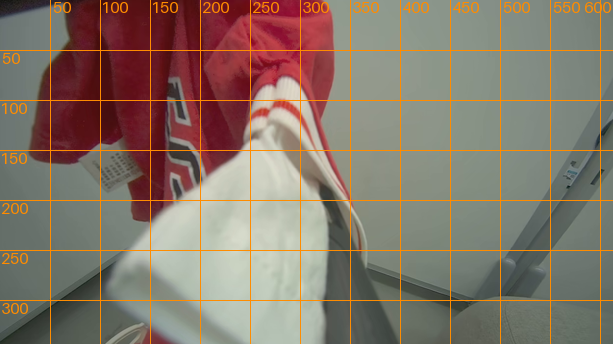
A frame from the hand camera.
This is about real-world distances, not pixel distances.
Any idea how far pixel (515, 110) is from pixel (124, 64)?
approximately 61.8 centimeters
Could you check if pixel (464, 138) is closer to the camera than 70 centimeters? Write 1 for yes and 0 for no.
1
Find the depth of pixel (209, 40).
approximately 11.5 centimeters
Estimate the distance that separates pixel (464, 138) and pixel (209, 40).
approximately 55.6 centimeters
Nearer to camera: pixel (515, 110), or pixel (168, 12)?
pixel (168, 12)
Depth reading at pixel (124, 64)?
approximately 11.5 centimeters
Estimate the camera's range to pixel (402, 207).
approximately 61.4 centimeters
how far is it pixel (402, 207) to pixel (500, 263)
approximately 26.7 centimeters
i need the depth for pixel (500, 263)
approximately 57.5 centimeters
